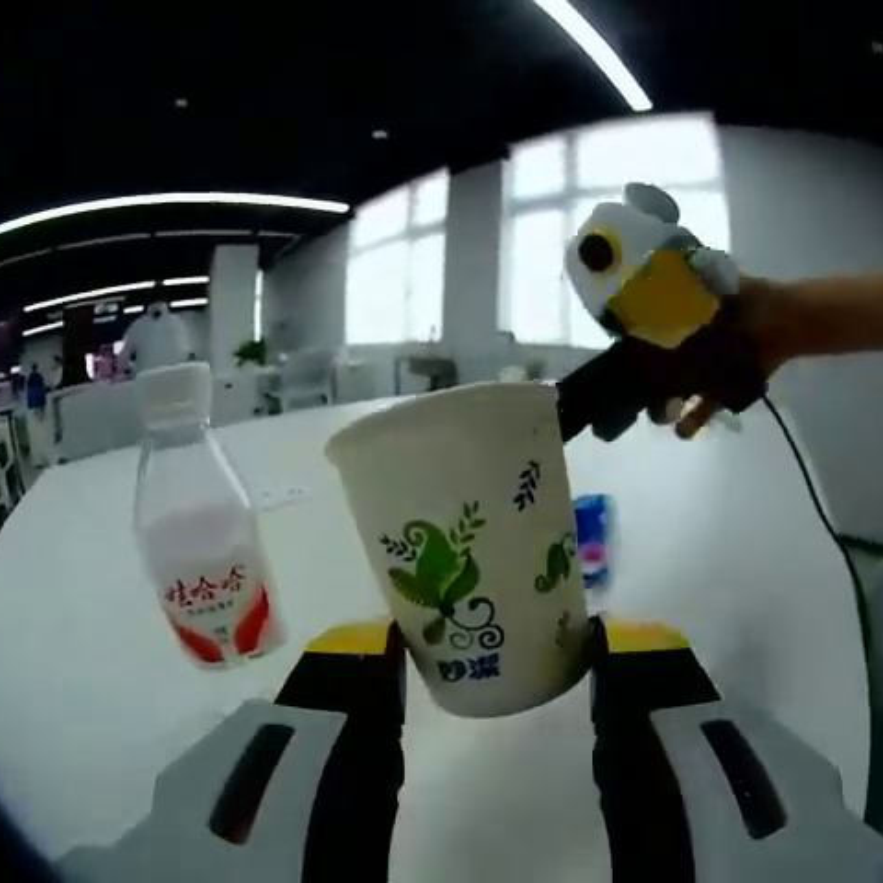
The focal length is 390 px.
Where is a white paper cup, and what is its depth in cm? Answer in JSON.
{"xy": [455, 479], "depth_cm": 8.2}
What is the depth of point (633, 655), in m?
0.080
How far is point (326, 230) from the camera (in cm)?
418.4
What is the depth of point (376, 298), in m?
3.798
